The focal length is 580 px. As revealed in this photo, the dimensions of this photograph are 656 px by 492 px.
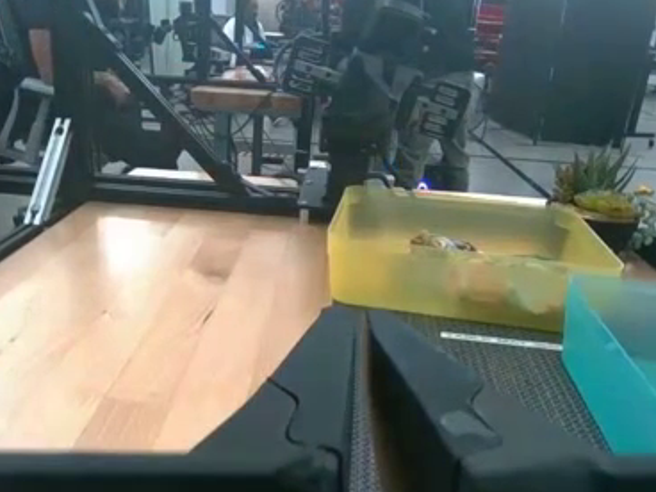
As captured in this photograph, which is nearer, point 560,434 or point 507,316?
point 560,434

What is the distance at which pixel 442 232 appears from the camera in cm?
68.5

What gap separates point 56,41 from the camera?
0.68 m

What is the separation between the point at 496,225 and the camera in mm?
676

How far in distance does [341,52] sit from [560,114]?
4553 mm

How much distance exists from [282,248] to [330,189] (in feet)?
0.45

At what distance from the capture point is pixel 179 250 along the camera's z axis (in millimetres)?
624

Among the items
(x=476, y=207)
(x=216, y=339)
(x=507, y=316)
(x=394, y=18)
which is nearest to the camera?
(x=216, y=339)

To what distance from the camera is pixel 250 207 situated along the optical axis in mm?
760

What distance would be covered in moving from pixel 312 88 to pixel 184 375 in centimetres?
32.9

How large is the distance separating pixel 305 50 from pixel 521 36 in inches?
184.66

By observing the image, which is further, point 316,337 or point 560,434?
point 316,337

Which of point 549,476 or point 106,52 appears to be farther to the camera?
point 106,52

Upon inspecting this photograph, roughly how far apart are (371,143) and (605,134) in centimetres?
457.0

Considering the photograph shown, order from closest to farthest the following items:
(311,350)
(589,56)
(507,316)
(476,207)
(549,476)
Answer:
(549,476)
(311,350)
(507,316)
(476,207)
(589,56)

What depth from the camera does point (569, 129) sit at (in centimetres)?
470.3

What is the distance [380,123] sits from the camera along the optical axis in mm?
718

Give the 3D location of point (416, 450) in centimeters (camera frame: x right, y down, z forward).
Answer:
(1.1, 2.6, 7.5)

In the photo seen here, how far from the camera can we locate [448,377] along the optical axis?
7.6 centimetres

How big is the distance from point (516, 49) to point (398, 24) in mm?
4650

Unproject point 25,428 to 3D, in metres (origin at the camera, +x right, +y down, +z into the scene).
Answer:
(-0.183, 0.111, 0.339)

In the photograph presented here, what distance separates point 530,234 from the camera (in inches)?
26.45

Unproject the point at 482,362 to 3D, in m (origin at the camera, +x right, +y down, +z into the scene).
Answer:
(0.120, 0.091, 0.456)
